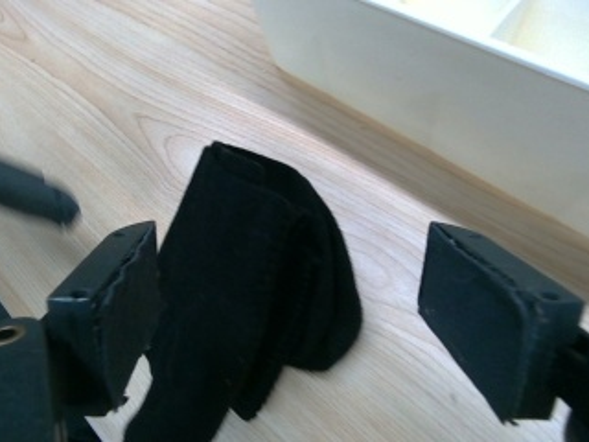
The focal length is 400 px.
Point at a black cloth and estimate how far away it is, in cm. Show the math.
Pixel: (262, 314)
Opposite edges: (237, 411), (283, 165)
Size in pixels = √((283 − 237)² + (411 − 165)²) = 250 px
True size ≈ 11.1 cm
Depth = focal length × true size ÷ size in pixels = 400 × 11.1 ÷ 250 = 17.8 cm
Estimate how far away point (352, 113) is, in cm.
20.4
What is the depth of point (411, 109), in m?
0.17
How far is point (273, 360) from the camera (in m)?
0.17
